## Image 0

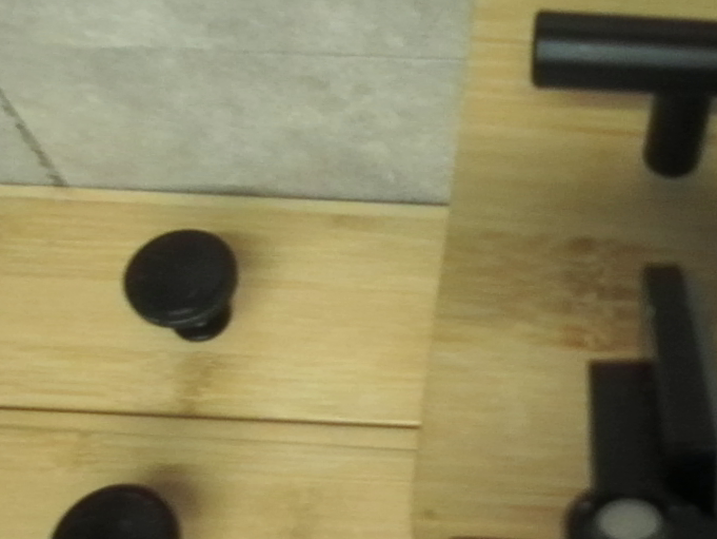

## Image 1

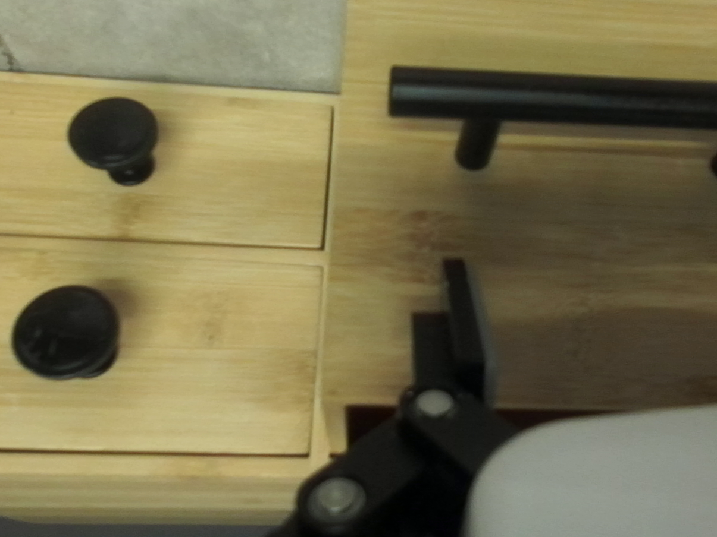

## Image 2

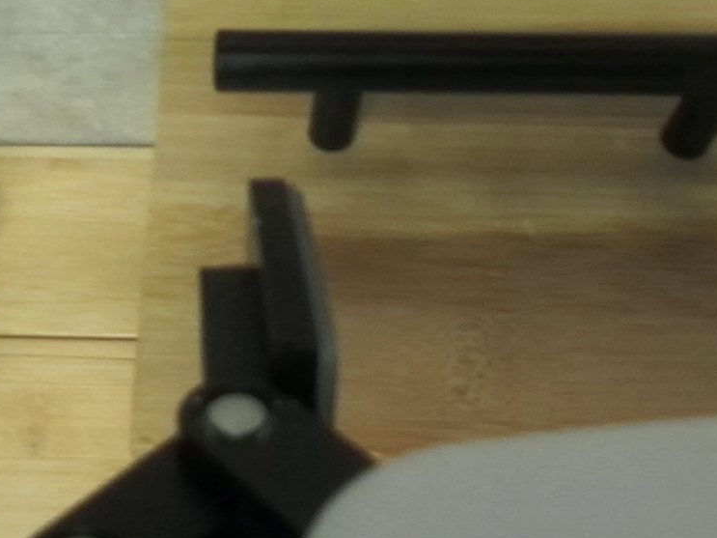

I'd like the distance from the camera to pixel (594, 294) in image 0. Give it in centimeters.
19.2
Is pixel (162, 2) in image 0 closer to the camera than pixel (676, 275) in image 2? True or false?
False.
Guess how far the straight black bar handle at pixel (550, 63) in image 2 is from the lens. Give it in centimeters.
21.0
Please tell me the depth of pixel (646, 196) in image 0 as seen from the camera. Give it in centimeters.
20.1
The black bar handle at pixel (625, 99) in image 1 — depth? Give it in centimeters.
14.8
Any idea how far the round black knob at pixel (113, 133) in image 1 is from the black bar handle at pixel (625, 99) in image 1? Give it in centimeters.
17.5
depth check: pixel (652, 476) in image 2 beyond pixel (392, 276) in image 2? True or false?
False.
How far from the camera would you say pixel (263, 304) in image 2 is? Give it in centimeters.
12.1
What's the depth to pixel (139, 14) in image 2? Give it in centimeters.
30.9
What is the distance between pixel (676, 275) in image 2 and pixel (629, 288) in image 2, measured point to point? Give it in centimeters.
1.0
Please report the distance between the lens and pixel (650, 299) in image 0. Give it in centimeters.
13.4
